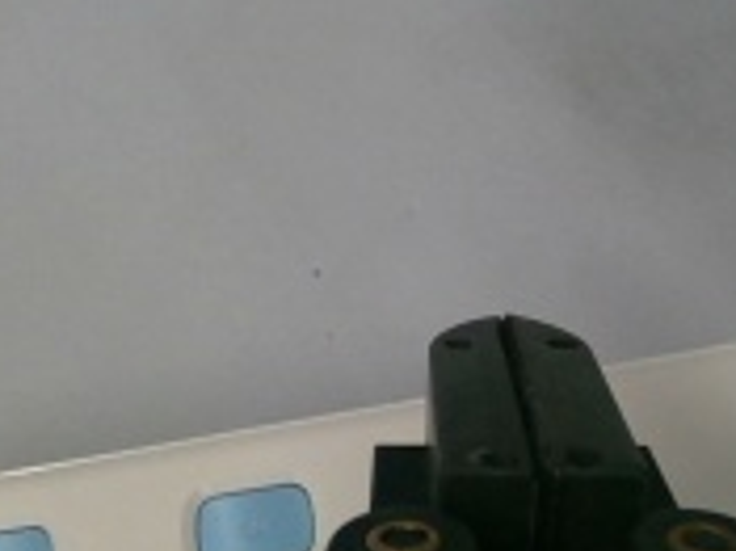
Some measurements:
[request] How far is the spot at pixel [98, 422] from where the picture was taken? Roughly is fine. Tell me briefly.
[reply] Roughly 180 millimeters from the viewpoint.
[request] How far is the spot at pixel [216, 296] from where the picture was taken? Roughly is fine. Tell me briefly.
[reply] Roughly 184 millimeters from the viewpoint.
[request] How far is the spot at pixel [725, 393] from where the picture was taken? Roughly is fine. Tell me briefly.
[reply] Roughly 131 millimeters from the viewpoint.
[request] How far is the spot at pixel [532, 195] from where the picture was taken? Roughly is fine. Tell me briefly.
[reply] Roughly 178 millimeters from the viewpoint.
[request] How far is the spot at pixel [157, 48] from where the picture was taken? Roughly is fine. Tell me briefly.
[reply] Roughly 208 millimeters from the viewpoint.
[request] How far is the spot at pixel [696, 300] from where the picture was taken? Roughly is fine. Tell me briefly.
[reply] Roughly 164 millimeters from the viewpoint.
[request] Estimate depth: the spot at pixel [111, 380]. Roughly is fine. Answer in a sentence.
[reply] It's roughly 182 millimeters from the lens.
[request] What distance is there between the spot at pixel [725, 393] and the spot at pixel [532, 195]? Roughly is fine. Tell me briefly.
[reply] Around 60 millimeters, point to point.
